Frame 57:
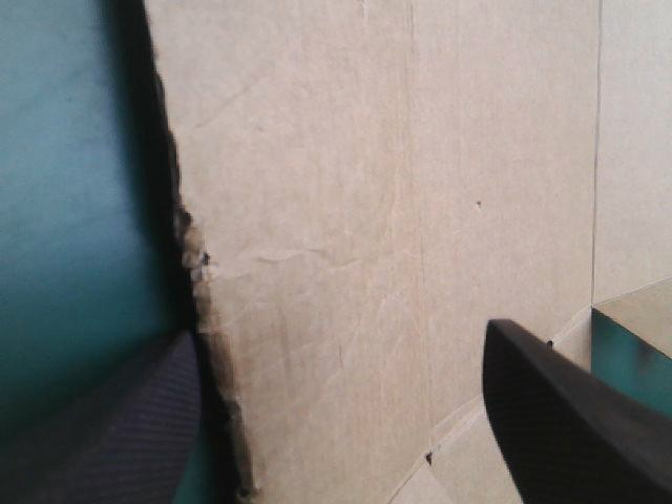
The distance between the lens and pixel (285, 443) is 14cm.
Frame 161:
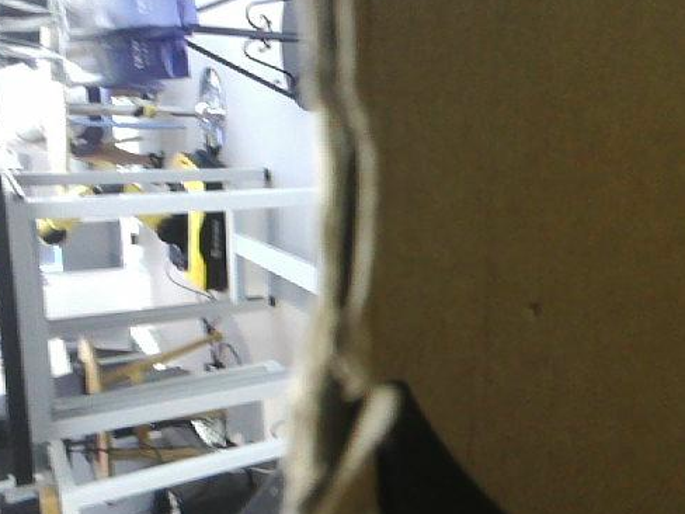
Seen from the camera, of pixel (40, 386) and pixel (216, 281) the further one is pixel (216, 281).
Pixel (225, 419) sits 452cm from the camera.
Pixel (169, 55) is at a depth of 260cm.
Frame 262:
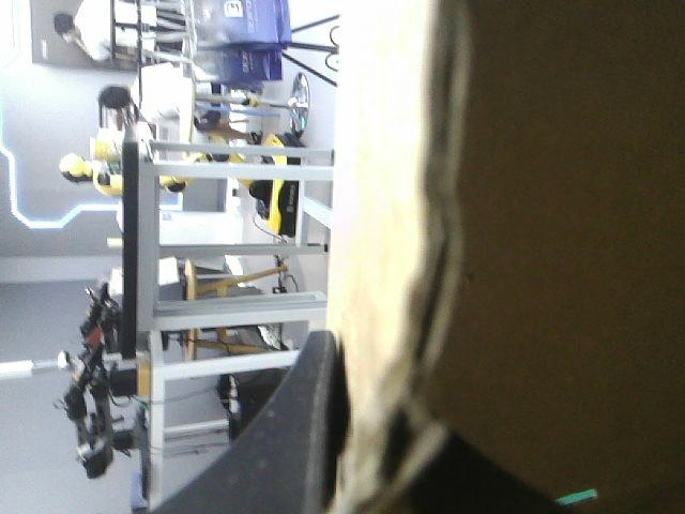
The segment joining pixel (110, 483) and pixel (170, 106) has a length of 276cm.
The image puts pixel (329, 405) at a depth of 9cm.
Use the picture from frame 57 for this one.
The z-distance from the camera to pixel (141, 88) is 10cm.
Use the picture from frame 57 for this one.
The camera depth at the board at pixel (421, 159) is 17cm.
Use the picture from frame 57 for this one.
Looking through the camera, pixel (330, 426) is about 15cm away.
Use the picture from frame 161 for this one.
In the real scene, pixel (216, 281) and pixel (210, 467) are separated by 232cm, point to point.
